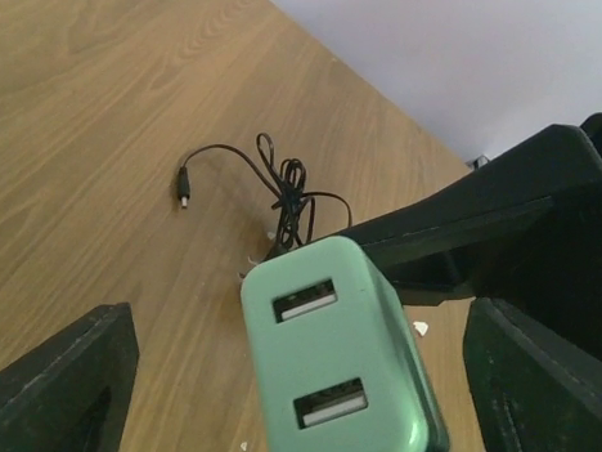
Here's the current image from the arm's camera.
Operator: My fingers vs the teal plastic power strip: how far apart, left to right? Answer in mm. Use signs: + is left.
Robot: -7
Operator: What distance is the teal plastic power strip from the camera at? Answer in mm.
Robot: 84
